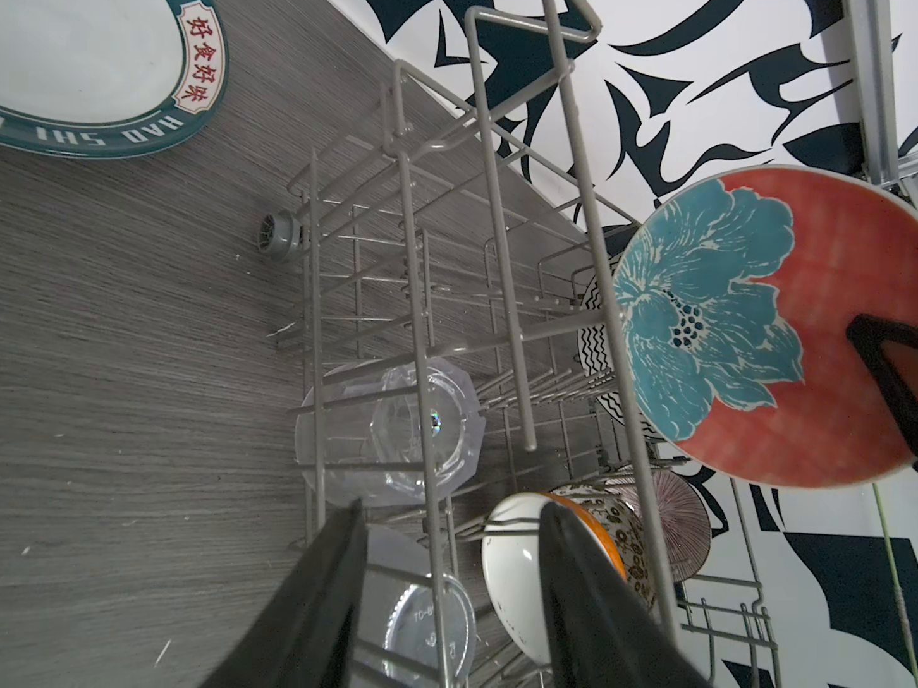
I need the approach-axis distance from the fingertips to the lettered plate located at (48, 38).
[A] 12.3 inches [B] 8.6 inches
[B] 8.6 inches
Which way should I jog the tool to line it up with the lettered plate located at (48, 38), left or right?
[A] left [B] right
[A] left
In the robot's wrist image, does the tool tip move up or down to aim at the lettered plate located at (48, 38)?
[A] up [B] down
[A] up
